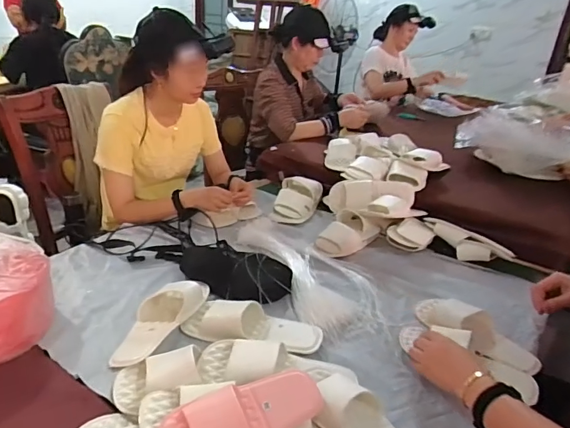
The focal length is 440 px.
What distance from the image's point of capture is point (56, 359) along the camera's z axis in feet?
2.425

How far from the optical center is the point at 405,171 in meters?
1.256

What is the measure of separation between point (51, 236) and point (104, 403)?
88.6cm

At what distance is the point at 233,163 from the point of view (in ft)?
6.557

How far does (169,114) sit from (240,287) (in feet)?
1.901

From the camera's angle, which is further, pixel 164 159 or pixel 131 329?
pixel 164 159

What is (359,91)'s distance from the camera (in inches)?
86.31

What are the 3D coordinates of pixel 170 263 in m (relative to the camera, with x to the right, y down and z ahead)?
(-0.261, 0.113, 0.993)

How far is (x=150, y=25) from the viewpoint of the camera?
3.525ft

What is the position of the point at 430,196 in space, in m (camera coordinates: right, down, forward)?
(0.404, -0.048, 1.264)

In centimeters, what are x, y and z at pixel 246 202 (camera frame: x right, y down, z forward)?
(-10.6, -3.1, 121.4)

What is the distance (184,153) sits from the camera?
4.267ft

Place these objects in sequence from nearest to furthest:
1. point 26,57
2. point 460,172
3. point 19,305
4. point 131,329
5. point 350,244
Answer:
point 19,305
point 131,329
point 350,244
point 460,172
point 26,57

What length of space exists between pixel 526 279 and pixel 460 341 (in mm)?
330

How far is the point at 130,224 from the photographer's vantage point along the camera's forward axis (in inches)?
44.63

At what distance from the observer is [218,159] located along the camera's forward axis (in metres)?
1.412

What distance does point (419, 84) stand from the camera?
2.066m

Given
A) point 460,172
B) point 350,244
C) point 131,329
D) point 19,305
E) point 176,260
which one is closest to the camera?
point 19,305

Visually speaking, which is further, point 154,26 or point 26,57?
point 26,57

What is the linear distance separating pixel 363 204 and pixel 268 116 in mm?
607

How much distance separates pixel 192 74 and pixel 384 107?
803 mm

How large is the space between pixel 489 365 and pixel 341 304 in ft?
0.906

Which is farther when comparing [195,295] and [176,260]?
[176,260]
